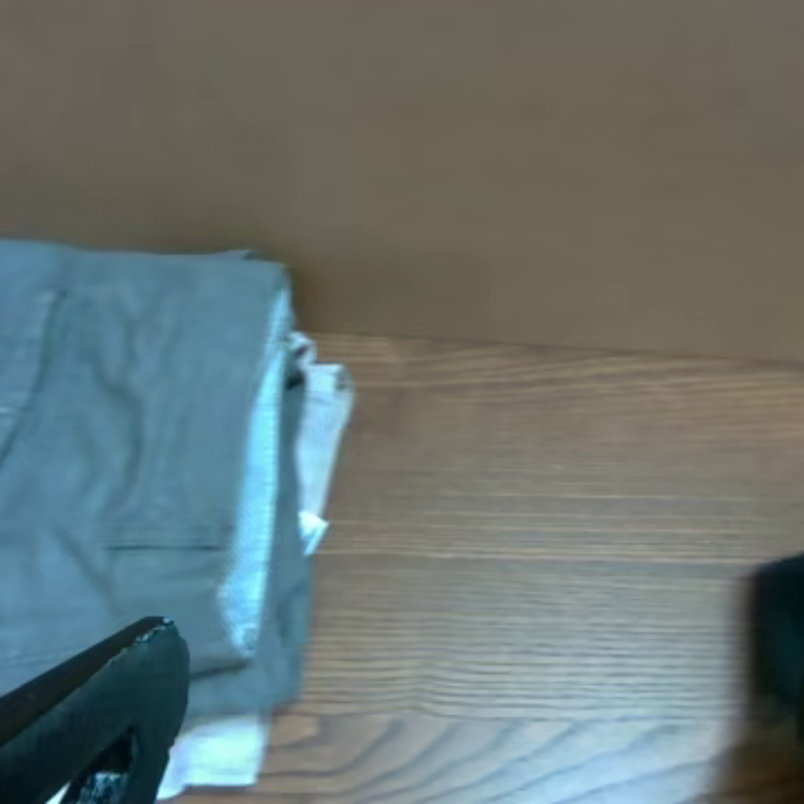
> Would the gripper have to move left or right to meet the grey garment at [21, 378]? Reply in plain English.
To center on the grey garment at [21, 378], the arm must translate left.
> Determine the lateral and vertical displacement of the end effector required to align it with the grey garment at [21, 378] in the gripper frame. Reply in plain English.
To line the gripper up with the grey garment at [21, 378] in its own frame, it should move 22.0 cm to the left and 6.4 cm down.
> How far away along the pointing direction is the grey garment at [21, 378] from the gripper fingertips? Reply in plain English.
In the pointing direction, the distance still to close between the jaws and the grey garment at [21, 378] is 23.2 cm.
